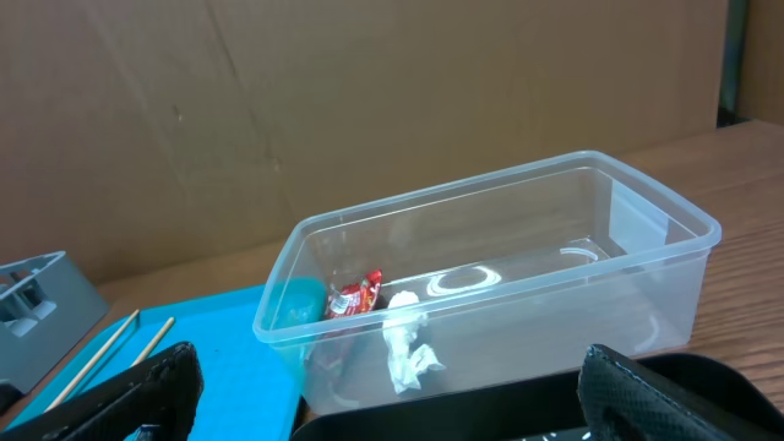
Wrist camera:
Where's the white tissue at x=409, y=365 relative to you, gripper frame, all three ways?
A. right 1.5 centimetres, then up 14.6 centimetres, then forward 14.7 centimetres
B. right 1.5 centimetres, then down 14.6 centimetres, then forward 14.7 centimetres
B
